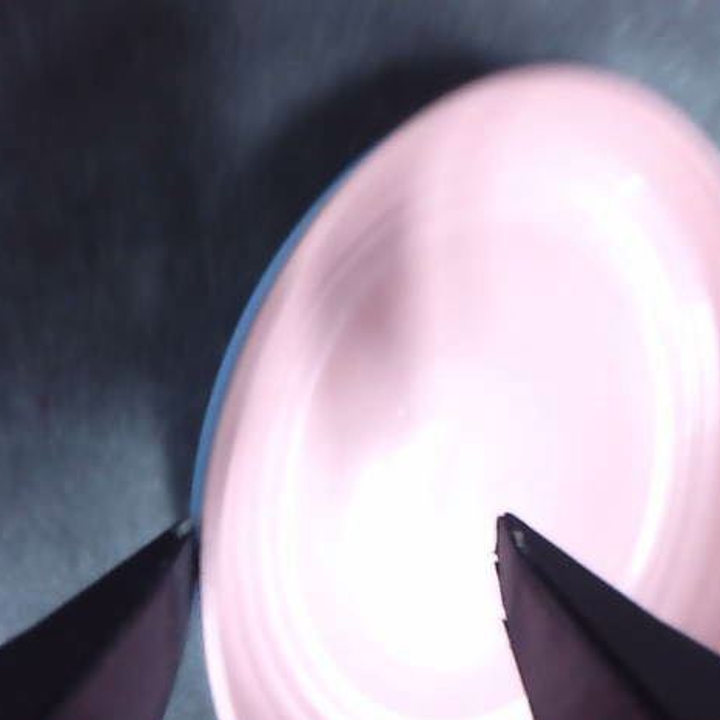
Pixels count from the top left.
For this image, determine the depth of the pink plate seen at (518, 319). Round it. -> 0.19 meters.
Side of the pink plate seen at (518, 319) with respect to the end effector: left or right? -> Right.
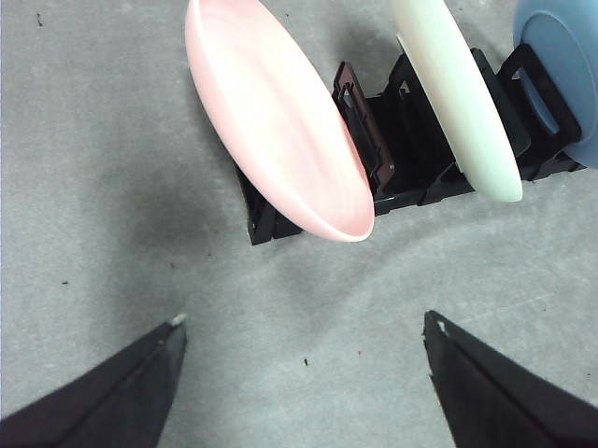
For this image, determine the depth of the blue plate seen at (559, 28). Round it. -> 0.35 meters.
Side of the pink plate seen at (273, 112) with respect to the end effector: left or right? -> Left.
